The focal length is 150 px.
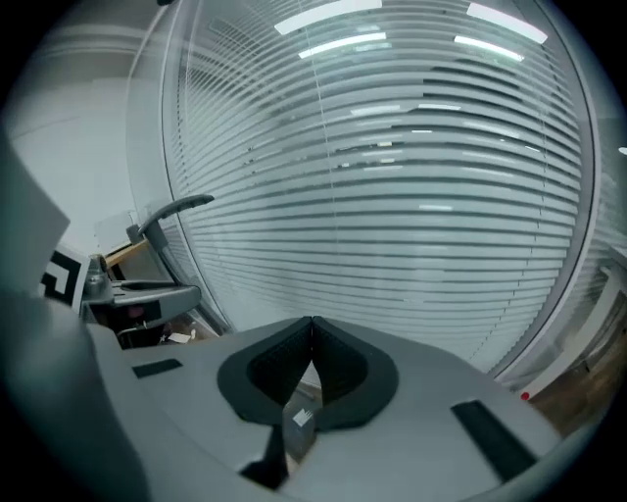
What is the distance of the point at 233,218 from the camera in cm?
32.0

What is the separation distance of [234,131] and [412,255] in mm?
404

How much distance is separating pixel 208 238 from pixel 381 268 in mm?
471

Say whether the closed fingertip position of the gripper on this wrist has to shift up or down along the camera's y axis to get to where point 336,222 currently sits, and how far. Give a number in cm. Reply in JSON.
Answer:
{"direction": "up", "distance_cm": 9.4}

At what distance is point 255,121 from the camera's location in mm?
212

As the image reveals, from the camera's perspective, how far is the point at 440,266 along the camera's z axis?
0.641 feet

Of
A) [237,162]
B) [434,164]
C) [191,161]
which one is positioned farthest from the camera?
[191,161]

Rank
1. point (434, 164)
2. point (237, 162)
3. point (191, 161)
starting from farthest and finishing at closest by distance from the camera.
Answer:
point (191, 161), point (237, 162), point (434, 164)

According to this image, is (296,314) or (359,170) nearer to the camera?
(359,170)

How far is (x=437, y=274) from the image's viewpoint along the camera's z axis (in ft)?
0.66

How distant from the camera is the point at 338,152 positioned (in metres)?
0.19

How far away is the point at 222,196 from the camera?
30.8 centimetres

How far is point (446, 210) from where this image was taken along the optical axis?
165mm

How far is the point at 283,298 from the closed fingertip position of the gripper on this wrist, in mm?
269

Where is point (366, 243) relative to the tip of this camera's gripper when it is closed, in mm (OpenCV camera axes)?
(91, -59, 123)

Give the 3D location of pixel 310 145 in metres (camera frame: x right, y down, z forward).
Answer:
(-0.007, -0.157, 0.202)

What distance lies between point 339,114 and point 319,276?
10.97 inches

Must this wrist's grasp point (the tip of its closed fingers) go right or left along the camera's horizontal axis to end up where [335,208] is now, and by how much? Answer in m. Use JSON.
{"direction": "right", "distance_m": 0.040}

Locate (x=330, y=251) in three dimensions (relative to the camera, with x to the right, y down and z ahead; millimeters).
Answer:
(28, 7, 259)

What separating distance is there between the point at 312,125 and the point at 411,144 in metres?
0.15

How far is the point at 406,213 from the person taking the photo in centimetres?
19.0

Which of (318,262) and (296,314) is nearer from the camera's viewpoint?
(318,262)

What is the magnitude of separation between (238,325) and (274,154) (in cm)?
62.5

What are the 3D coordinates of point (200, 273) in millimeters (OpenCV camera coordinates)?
(-440, 99, 483)

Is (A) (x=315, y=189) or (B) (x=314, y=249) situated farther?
(B) (x=314, y=249)

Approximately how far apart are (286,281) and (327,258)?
0.403 ft

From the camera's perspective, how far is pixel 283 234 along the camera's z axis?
0.28 metres
